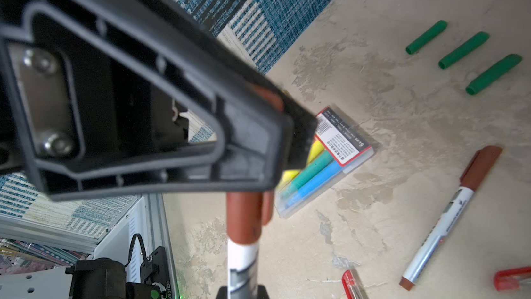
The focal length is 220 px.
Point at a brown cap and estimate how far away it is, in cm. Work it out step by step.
Pixel: (485, 158)
Edges: (466, 187), (493, 145)
Size in the image = sqrt((493 - 466)^2 + (187 - 145)^2) = 50 px
Actual size ≈ 4.3 cm
Distance = focal length * actual size / size in the image = 220 * 4.3 / 50 = 18.9 cm
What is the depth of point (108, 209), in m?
0.61
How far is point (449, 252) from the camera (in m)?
0.19
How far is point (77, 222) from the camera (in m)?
0.60
